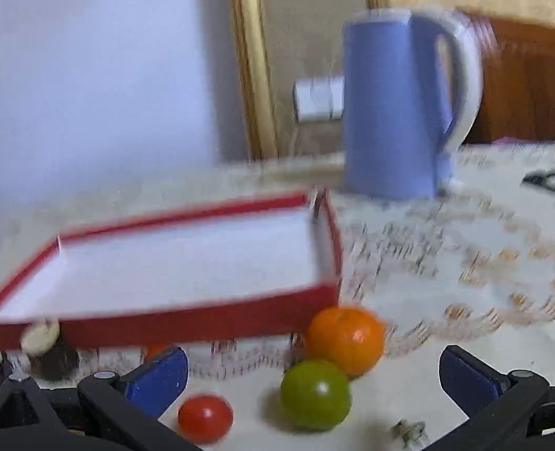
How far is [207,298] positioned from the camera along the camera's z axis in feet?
0.992

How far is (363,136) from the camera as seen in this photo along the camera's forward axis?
45.4 cm

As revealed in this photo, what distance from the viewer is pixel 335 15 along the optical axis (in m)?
0.891

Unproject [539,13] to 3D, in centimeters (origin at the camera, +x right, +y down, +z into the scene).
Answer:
(87.4, -76.6, 98.5)

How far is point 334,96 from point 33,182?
2.875ft

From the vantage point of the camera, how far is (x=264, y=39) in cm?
88.4

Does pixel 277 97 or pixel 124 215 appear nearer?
pixel 124 215

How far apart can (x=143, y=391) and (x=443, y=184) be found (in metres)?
0.427

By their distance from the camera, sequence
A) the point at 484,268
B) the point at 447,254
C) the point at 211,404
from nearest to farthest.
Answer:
the point at 211,404, the point at 484,268, the point at 447,254

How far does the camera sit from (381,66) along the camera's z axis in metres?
0.412

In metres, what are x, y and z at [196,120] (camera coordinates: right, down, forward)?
(-0.218, -0.282, 1.011)

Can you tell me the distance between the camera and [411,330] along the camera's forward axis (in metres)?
0.230

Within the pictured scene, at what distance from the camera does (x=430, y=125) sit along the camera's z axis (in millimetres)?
419

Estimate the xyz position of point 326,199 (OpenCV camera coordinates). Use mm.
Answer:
(47, -25, 378)

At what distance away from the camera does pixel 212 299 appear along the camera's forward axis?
30.1cm

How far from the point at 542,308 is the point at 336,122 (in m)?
0.822

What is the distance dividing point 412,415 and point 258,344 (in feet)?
0.359

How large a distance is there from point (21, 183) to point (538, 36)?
64.83 inches

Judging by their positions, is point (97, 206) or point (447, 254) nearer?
point (447, 254)

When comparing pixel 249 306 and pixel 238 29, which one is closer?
pixel 249 306

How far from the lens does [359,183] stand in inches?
18.89

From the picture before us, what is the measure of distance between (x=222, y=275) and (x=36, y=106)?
3.134ft

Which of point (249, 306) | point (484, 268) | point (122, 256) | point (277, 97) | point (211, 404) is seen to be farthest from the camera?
point (277, 97)
